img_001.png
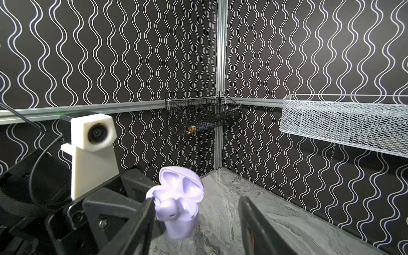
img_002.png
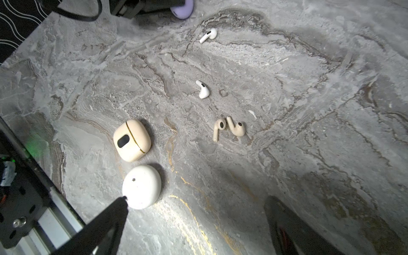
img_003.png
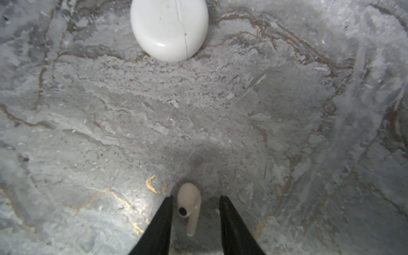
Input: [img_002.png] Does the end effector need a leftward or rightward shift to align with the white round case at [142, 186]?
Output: left
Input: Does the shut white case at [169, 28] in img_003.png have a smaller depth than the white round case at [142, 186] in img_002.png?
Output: yep
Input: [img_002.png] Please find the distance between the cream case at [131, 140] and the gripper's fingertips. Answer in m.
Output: 0.131
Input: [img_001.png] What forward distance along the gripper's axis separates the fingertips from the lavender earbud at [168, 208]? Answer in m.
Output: 0.007
